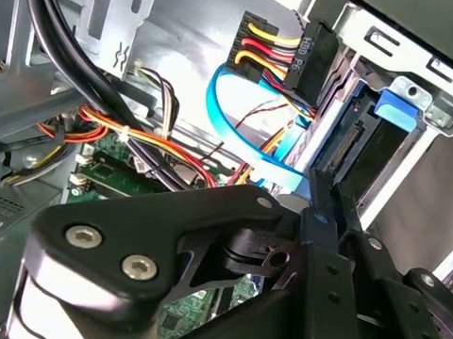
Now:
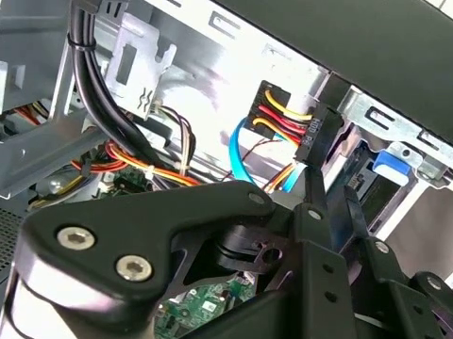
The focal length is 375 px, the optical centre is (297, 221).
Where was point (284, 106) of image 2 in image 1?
[271, 35]
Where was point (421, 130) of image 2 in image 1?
[431, 56]
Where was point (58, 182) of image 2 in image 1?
[35, 157]
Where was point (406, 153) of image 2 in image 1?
[412, 91]
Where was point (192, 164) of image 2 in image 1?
[176, 133]
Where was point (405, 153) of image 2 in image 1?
[411, 92]
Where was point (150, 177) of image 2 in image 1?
[125, 139]
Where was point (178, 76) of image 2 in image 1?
[161, 38]
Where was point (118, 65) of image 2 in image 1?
[90, 16]
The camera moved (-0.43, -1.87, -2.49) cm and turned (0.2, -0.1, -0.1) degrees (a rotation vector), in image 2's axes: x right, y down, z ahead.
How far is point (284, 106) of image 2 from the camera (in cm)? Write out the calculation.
Same point in image 1: (271, 35)
Lens distortion: small
Corrected for the turn = (271, 35) rotated by (-0.2, 0.1, 0.1) degrees = (272, 37)
Shift in y = 37 - 106 = -69 px
Pixels from centre = 37 - 221 = -184 px
Depth = (focal length * move down - pixels from centre * move ahead) / shift = (375 * (-1.87) - (-184) * (-2.49)) / (-69) = (-701.25 - 458.16) / (-69) = -1159.41 / (-69) = 16.8 cm
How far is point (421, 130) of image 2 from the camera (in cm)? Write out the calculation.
Same point in image 1: (431, 56)
Lens distortion: small
Corrected for the turn = (431, 56) rotated by (-0.2, 0.1, 0.1) degrees = (432, 58)
Shift in y = 58 - 130 = -72 px
Pixels from centre = 58 - 221 = -163 px
Depth = (focal length * move down - pixels from centre * move ahead) / shift = (375 * (-1.87) - (-163) * (-2.49)) / (-72) = (-701.25 - 405.87) / (-72) = -1107.12 / (-72) = 15.4 cm
